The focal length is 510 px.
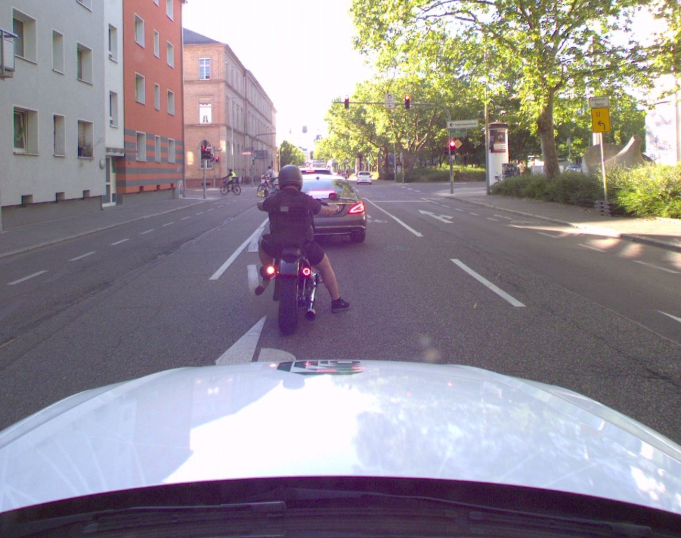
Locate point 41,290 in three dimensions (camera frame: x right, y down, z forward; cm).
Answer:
(-419, 27, 705)

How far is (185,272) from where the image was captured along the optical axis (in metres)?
7.91

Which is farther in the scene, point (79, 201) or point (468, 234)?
point (79, 201)

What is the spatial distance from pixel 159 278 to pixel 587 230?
10.3 metres

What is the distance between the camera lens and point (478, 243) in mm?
10625

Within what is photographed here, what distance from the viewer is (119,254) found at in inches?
393

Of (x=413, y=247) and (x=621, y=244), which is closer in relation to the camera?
(x=413, y=247)

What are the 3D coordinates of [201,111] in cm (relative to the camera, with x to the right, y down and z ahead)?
(-1348, -1490, 4638)

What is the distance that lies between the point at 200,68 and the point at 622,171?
132 feet

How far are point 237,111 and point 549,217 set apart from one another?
4520 centimetres

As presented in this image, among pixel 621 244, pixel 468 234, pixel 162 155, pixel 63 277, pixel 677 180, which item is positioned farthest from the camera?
pixel 162 155

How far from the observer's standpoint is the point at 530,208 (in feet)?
59.6

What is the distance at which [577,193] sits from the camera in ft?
57.6

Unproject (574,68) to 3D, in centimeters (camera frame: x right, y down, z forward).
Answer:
(950, -809, 2012)

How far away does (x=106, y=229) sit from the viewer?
14.4 meters

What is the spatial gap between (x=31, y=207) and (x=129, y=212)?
15.4 feet

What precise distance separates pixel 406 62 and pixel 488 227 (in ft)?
40.2

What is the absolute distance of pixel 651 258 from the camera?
9.06 m

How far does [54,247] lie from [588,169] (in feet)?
54.5

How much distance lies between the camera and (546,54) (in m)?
19.9

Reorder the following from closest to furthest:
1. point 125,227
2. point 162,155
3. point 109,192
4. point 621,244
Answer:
point 621,244 → point 125,227 → point 109,192 → point 162,155

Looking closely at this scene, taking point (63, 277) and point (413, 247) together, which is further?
point (413, 247)

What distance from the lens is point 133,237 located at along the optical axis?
12450mm
